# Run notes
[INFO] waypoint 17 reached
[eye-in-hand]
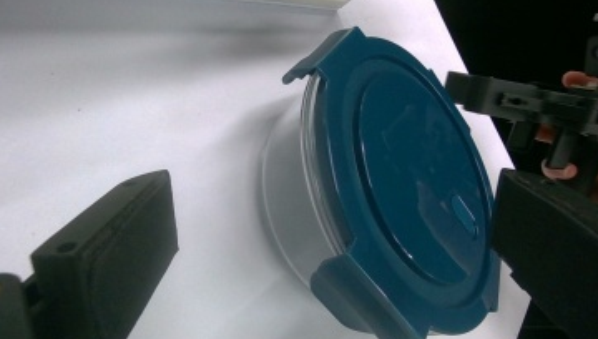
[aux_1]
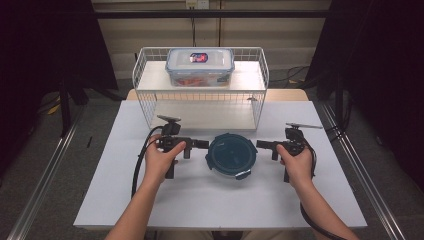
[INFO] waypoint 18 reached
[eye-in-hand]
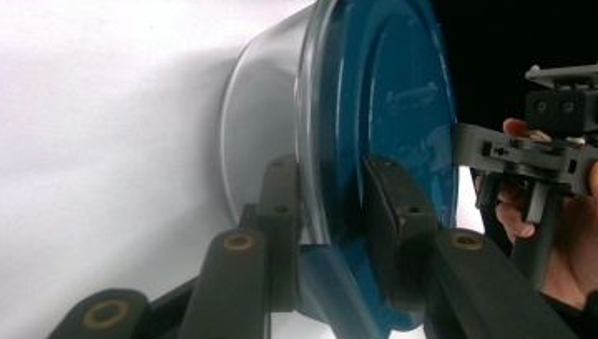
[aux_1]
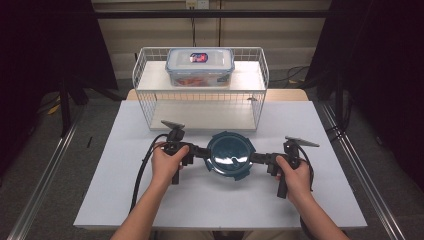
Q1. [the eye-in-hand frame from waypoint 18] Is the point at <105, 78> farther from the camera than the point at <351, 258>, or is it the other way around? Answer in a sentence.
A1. In terms of distance to the camera, between the point at <105, 78> and the point at <351, 258> the larger belongs to the point at <105, 78>.

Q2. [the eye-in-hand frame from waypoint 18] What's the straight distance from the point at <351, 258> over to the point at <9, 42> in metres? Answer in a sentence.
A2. The distance from the point at <351, 258> to the point at <9, 42> is 0.118 m.

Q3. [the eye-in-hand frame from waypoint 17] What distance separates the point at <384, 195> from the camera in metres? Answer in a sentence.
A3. The z-distance from the camera to the point at <384, 195> is 0.150 m.

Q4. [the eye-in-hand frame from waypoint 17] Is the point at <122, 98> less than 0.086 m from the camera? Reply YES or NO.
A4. NO.

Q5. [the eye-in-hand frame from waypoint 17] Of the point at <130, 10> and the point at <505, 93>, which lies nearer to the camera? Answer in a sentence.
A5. Of the point at <505, 93> and the point at <130, 10>, the one nearer the lens is the point at <130, 10>.

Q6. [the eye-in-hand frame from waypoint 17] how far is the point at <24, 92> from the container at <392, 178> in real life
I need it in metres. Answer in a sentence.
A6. The actual distance between the container at <392, 178> and the point at <24, 92> is close to 0.149 m.

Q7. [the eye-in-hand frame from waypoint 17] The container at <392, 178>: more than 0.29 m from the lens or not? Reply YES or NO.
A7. NO.

